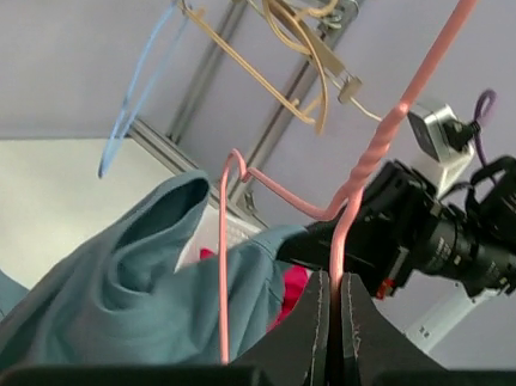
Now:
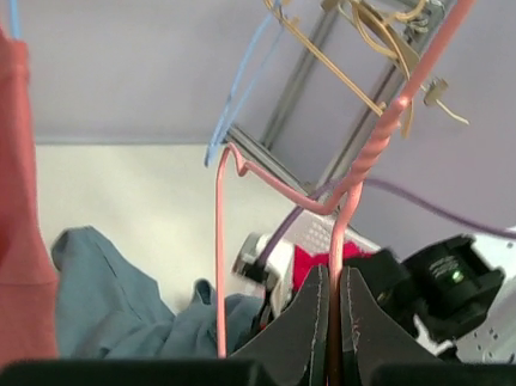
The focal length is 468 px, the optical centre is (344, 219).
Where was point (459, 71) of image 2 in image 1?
[371, 69]
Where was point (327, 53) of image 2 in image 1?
[236, 46]
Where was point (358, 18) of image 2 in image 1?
[269, 11]
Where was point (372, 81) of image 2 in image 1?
[286, 78]
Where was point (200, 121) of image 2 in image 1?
[96, 113]
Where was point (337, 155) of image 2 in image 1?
[248, 153]
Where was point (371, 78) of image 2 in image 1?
[284, 74]
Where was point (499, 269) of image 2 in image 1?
moved
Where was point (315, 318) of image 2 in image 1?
on the gripper
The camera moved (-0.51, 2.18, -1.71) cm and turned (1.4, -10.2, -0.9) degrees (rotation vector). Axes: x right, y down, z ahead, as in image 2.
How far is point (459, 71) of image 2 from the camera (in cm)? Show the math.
In image 1: (371, 69)
Lens distortion: small
Corrected for the turn = (371, 69) rotated by (-1.4, 10.2, 0.9) degrees = (458, 79)
Disparity in y = 79 − 71 = 8 px, too small to triangulate
Depth ≈ 92.6 cm
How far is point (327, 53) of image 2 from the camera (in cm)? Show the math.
In image 1: (236, 46)
Lens distortion: small
Corrected for the turn = (236, 46) rotated by (-1.4, 10.2, 0.9) degrees = (324, 62)
Disparity in y = 62 − 53 = 9 px, too small to triangulate
Depth ≈ 114.6 cm
